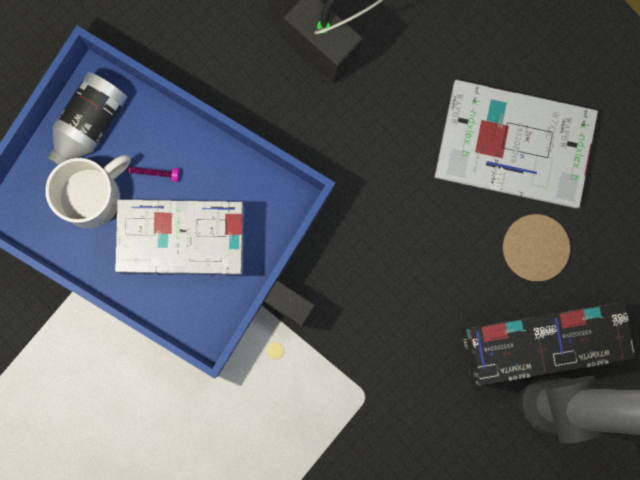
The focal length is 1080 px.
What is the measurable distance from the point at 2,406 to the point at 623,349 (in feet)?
2.727

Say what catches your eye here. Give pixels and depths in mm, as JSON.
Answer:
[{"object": "bottle", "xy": [85, 118], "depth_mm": 1422}]

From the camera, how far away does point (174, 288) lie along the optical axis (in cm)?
146.8

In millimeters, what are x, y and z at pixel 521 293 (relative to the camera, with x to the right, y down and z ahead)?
(278, 74, 1487)

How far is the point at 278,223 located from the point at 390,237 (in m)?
0.156

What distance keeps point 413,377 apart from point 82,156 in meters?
0.546

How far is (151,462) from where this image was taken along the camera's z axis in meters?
1.449

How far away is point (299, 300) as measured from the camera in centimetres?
140.4

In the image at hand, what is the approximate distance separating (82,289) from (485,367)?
0.534m

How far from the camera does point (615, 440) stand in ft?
4.835

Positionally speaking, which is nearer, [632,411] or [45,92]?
[632,411]

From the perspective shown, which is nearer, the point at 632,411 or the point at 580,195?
the point at 632,411

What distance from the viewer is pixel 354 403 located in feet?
4.808

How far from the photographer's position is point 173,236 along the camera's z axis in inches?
55.37

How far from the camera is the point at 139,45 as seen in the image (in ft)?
4.917

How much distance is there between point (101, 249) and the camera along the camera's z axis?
1.469 metres

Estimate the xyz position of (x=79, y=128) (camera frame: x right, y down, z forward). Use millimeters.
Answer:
(-318, -147, 1421)

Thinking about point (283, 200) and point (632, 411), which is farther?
point (283, 200)
